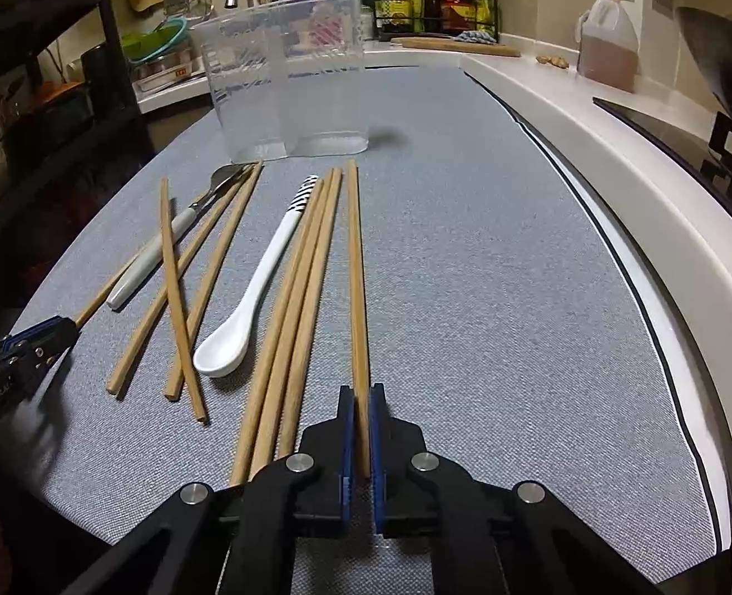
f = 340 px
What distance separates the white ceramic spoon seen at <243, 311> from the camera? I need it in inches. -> Roughly 6 inches from the viewpoint.
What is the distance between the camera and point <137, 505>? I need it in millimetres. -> Around 96 millimetres.
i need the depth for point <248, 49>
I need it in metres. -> Maybe 0.22 metres.
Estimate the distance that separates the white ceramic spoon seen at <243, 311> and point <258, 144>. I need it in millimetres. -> 215 millimetres or so.
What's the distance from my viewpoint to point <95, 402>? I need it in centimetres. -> It's roughly 13 centimetres from the lens.
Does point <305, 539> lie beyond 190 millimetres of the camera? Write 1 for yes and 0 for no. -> 0
